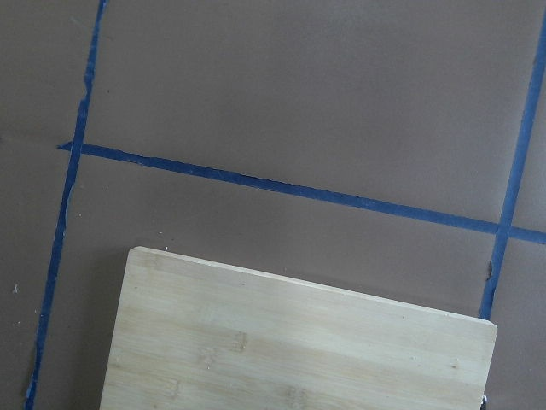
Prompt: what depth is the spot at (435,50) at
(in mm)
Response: 356

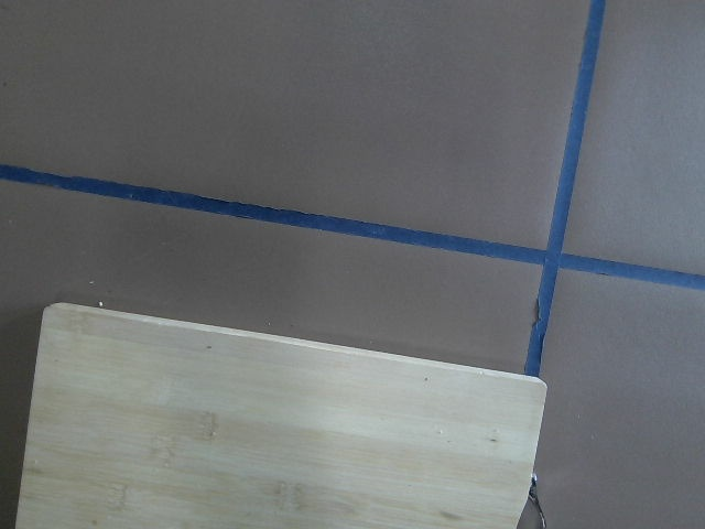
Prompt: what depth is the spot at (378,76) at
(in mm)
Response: 343

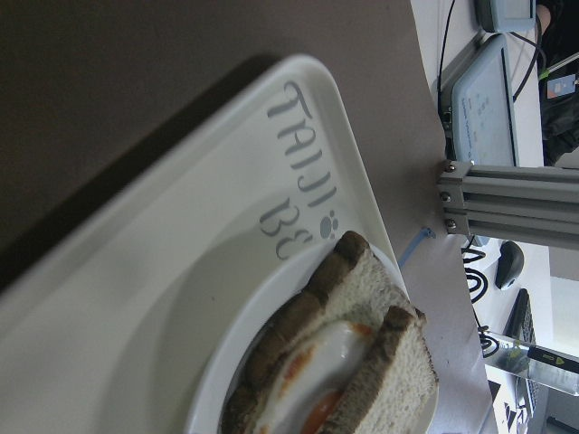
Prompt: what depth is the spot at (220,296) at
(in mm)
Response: 217

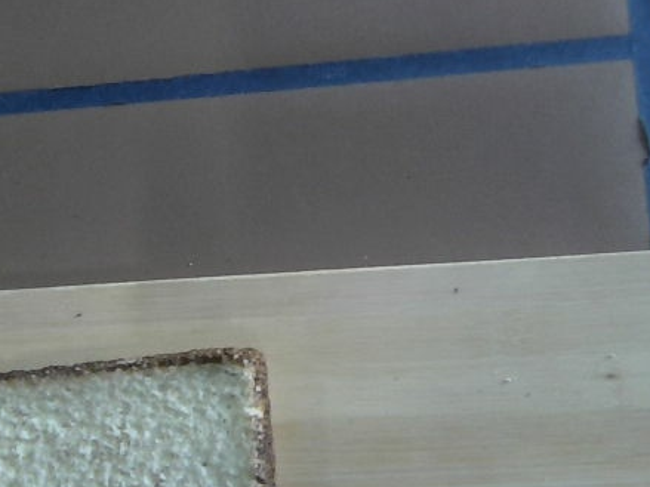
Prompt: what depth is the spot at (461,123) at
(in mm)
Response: 272

